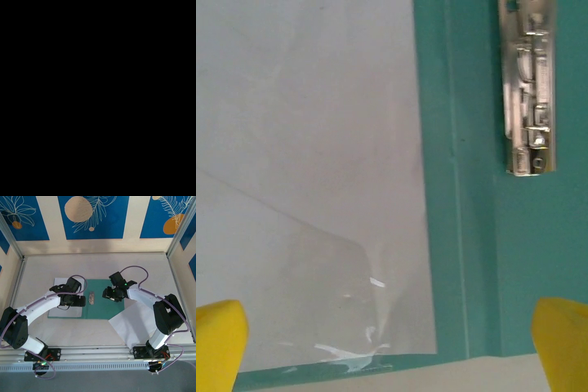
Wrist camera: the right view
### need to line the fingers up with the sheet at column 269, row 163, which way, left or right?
Left

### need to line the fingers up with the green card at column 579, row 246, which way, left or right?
Right

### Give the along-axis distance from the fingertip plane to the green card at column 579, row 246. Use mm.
About 86 millimeters

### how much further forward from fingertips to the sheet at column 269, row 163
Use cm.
About 8.5 centimeters

